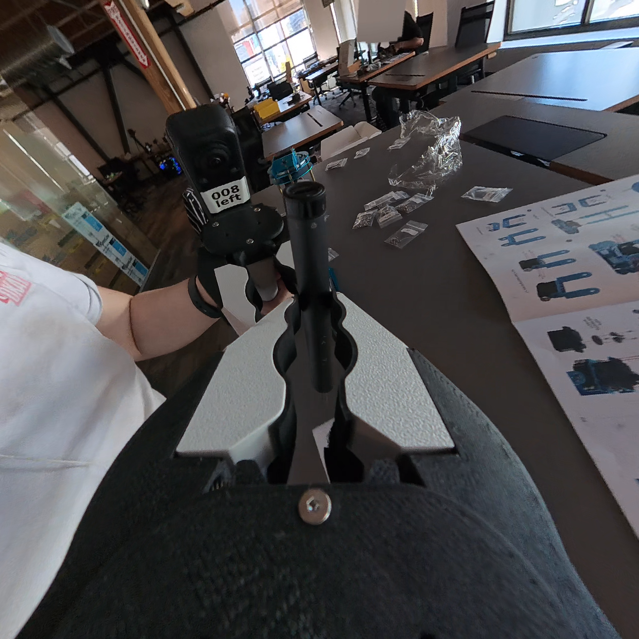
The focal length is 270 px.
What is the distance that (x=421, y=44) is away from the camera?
11.056 ft

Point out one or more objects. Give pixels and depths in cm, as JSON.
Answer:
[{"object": "blue round assembly", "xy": [290, 166], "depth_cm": 67.5}, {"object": "black pen-shaped electric screwdriver", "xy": [308, 249], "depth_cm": 11.6}]

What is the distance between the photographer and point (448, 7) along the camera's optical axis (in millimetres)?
4109

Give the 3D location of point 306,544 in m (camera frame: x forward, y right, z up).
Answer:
(0.045, -0.002, -0.038)

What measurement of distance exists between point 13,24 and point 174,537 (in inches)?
311.00

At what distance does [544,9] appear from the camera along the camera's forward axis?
10.605 ft

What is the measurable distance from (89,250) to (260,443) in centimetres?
379.4

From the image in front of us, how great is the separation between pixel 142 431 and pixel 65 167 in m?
4.369

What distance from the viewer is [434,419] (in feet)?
0.231

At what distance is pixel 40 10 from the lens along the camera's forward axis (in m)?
4.320

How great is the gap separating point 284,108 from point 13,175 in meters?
3.008

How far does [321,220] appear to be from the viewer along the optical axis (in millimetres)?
110

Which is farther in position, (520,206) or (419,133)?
(419,133)

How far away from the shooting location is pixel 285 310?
0.383 ft

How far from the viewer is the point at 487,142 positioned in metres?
0.566

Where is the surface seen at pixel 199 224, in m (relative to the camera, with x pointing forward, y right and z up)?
(1.630, -0.731, 0.580)

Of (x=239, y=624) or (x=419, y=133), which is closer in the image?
(x=239, y=624)

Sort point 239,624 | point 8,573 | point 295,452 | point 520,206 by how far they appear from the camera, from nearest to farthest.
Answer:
point 239,624, point 8,573, point 295,452, point 520,206
